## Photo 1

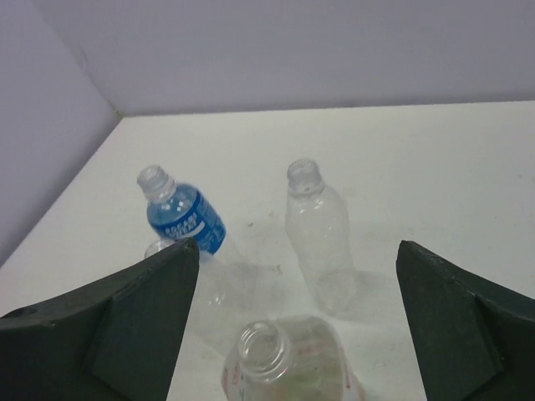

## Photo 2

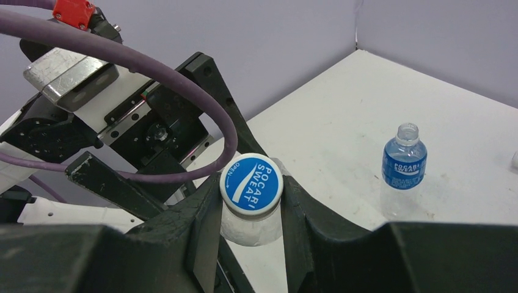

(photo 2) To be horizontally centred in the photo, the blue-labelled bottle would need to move left.
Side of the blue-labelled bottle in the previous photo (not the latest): left.
